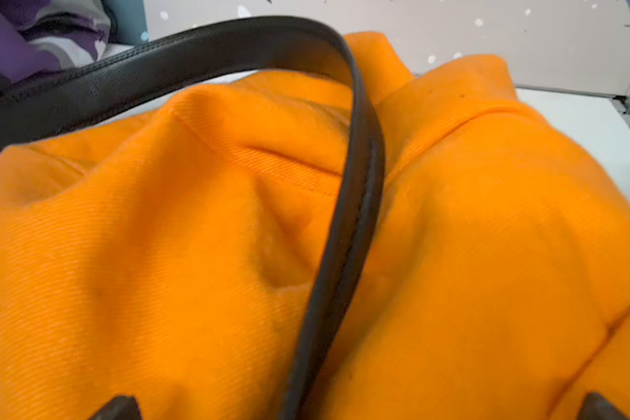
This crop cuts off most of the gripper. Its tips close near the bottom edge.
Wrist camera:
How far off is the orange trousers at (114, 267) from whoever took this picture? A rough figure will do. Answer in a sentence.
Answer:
The distance between the camera and the orange trousers at (114, 267) comes out to 5 inches.
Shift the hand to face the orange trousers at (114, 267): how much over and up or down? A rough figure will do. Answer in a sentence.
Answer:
To face the orange trousers at (114, 267) head-on, the hand should translate 3 inches left and 0 inches up.
